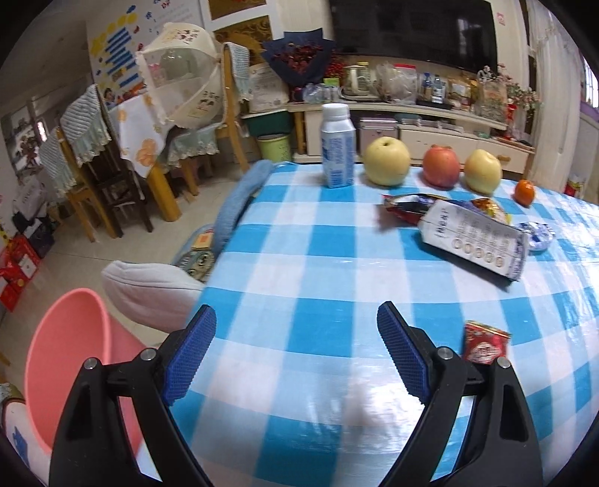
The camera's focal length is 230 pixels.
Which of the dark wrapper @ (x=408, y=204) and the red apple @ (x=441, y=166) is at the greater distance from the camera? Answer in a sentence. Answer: In this photo, of the dark wrapper @ (x=408, y=204) and the red apple @ (x=441, y=166), the more distant one is the red apple.
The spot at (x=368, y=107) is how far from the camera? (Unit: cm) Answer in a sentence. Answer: Seen from the camera, the spot at (x=368, y=107) lies at a depth of 106.3 centimeters.
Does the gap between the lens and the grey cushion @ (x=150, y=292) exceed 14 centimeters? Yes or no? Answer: yes
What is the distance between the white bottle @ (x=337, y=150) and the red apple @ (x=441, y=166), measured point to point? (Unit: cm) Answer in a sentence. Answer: The distance from the white bottle @ (x=337, y=150) to the red apple @ (x=441, y=166) is 17.8 centimeters.
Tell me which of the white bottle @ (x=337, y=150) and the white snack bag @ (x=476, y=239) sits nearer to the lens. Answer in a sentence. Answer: Checking the white bottle @ (x=337, y=150) against the white snack bag @ (x=476, y=239), the one with less depth is the white snack bag.
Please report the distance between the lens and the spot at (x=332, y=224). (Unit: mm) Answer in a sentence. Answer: Measured from the camera, the spot at (x=332, y=224) is 295 millimeters away.
